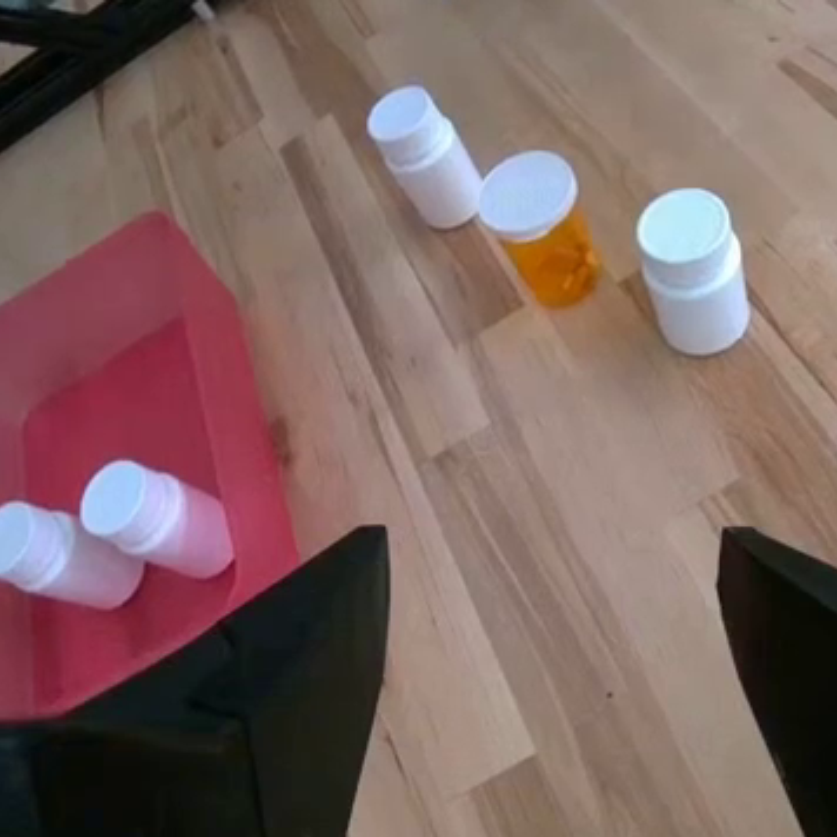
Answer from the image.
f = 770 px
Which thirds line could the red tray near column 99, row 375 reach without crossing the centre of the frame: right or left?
Left
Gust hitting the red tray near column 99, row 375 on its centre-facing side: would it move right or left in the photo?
Left
